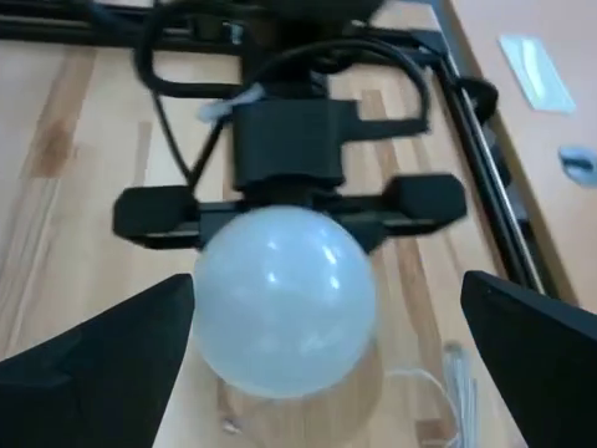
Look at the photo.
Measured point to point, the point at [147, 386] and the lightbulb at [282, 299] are 5.0cm apart.
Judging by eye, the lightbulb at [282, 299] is 12.4cm from the camera.
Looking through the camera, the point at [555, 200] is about 56.0cm away.
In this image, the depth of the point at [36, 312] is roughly 39.5cm.
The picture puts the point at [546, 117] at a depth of 65.4cm.
